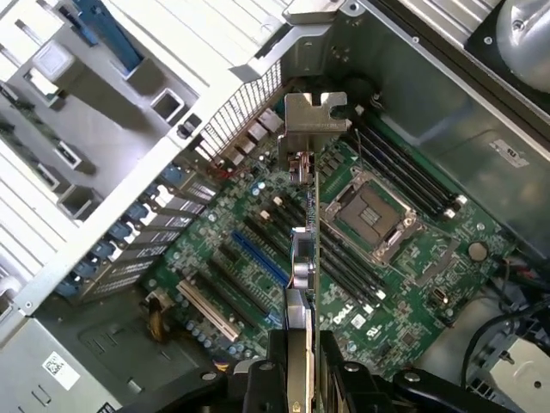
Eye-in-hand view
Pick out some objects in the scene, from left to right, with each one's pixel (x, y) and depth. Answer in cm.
green motherboard: [394, 274]; 36.7 cm
silver round metal object: [409, 376]; 9.1 cm
silver round metal object: [478, 251]; 36.4 cm

